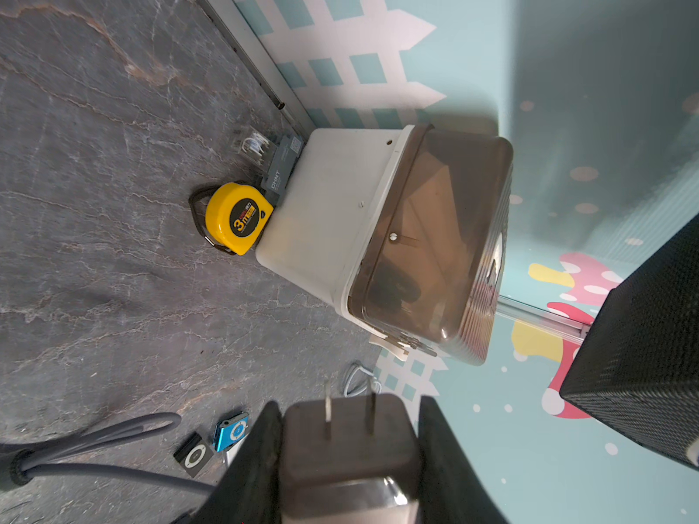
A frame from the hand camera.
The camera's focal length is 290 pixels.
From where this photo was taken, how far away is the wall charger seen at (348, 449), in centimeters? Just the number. 8.2
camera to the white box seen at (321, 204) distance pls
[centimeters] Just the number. 29.2
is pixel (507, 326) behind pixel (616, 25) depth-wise yes
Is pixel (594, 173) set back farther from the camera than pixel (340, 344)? no
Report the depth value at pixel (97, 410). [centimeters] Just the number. 23.7
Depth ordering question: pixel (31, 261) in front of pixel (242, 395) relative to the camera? yes
